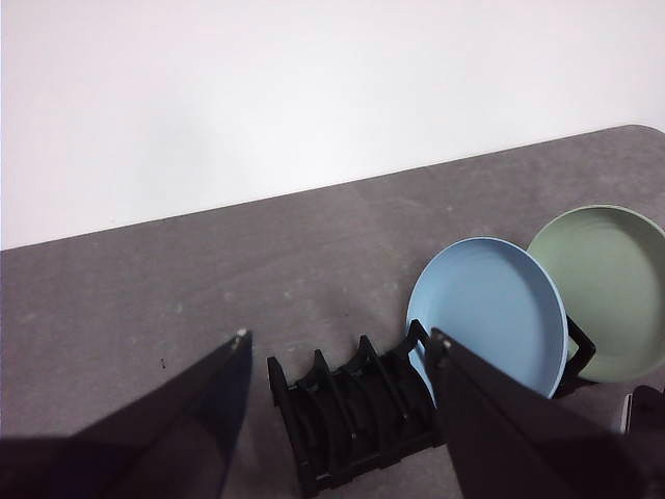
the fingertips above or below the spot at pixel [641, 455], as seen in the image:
above
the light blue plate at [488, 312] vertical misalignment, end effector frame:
down 0.173 m
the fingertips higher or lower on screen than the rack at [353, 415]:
higher
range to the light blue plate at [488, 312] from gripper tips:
0.420 m
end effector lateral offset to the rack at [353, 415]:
right 0.014 m
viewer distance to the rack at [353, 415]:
0.514 m
